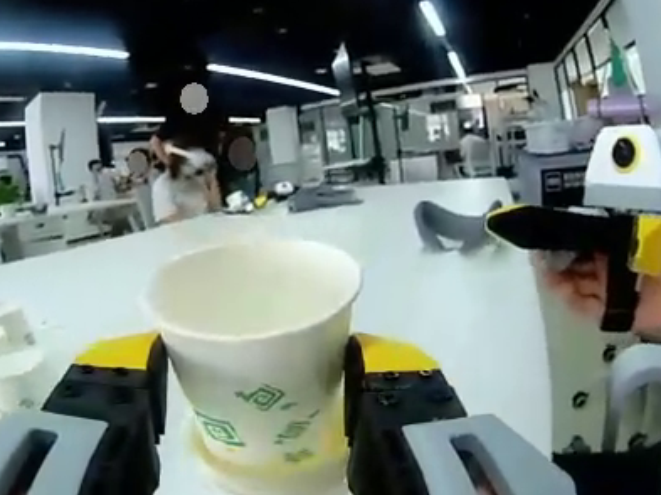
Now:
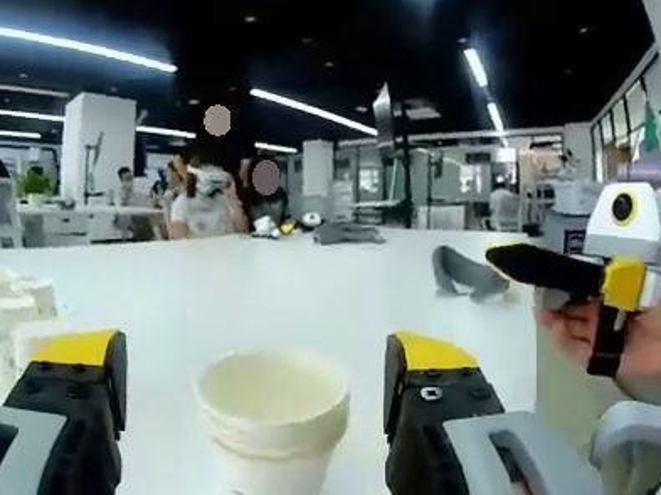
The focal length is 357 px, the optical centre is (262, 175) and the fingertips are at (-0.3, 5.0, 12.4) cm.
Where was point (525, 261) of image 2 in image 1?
[529, 224]
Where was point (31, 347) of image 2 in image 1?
[7, 386]
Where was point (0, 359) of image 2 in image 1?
out of view
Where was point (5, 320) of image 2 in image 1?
out of view
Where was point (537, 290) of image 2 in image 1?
[542, 253]
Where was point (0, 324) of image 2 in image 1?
out of view
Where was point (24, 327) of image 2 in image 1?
out of view
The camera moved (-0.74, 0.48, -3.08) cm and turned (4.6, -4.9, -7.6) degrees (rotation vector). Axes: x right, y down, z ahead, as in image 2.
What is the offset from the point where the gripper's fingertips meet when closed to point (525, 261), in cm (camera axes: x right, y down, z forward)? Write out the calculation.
In image 1: (529, 224)
Lens distortion: too large to triangulate
Depth by eye ≈ 17.9 cm
Right of the camera ≈ 17.0 cm
Down from the camera ≈ 5.5 cm
Offset = (right, down, depth) - fingertips = (17.0, 5.5, 17.9) - (-0.3, 5.0, 12.4) = (17.3, 0.5, 5.5) cm
Between the fingers? no
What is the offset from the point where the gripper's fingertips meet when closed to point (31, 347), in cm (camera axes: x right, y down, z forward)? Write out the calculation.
In image 1: (7, 386)
Lens distortion: too large to triangulate
Depth by eye ≈ 19.1 cm
Right of the camera ≈ -16.4 cm
Down from the camera ≈ 12.1 cm
Offset = (right, down, depth) - fingertips = (-16.4, 12.1, 19.1) - (-0.3, 5.0, 12.4) = (-16.1, 7.1, 6.7) cm
Between the fingers? no
